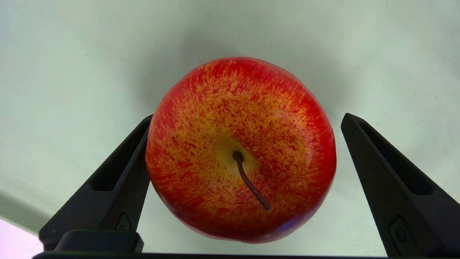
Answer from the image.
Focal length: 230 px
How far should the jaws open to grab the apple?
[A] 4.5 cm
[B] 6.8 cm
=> [B] 6.8 cm
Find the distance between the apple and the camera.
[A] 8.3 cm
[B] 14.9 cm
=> [A] 8.3 cm
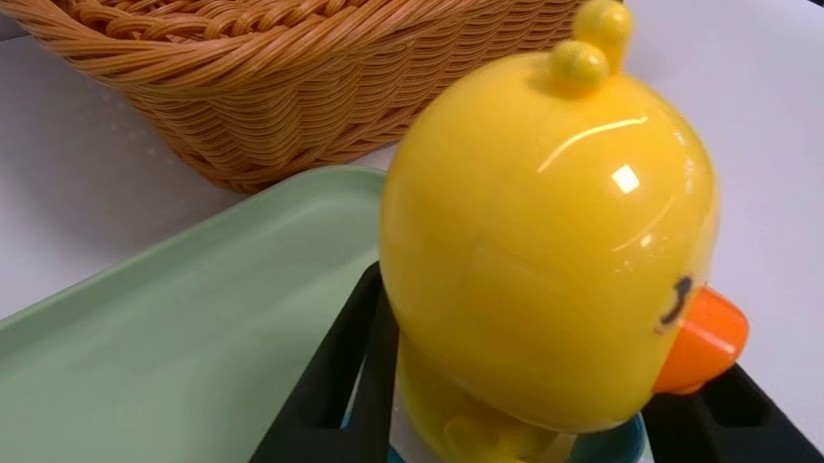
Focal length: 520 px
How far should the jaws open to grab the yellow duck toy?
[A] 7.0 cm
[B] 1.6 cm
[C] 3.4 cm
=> [A] 7.0 cm
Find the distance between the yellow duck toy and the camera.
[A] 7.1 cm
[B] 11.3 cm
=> [A] 7.1 cm
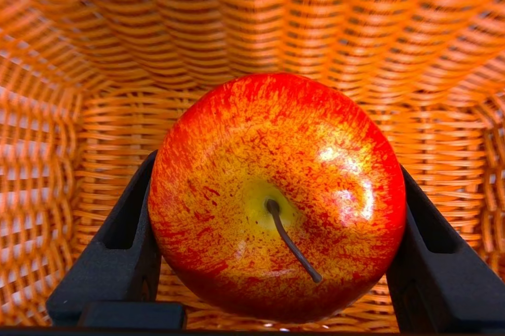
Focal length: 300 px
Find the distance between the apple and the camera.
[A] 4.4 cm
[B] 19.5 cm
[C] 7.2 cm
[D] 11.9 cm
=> [C] 7.2 cm
